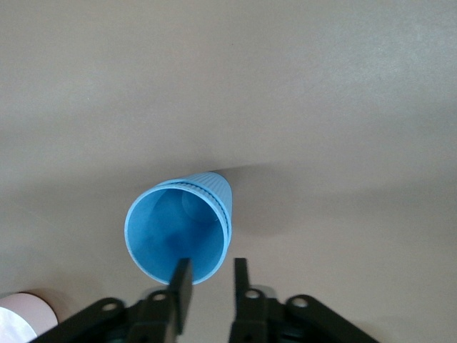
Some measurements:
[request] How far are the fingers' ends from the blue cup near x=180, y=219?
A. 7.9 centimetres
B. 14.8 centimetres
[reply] B. 14.8 centimetres
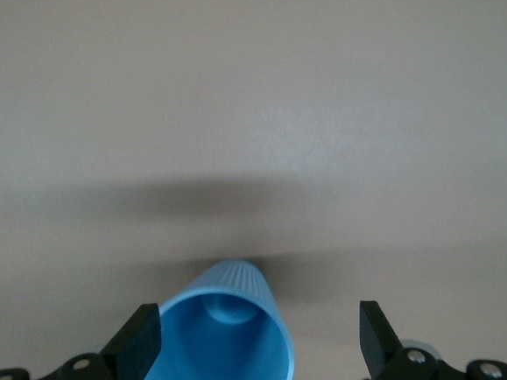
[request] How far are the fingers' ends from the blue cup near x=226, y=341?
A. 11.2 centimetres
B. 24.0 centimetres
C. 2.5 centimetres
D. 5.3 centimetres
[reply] A. 11.2 centimetres
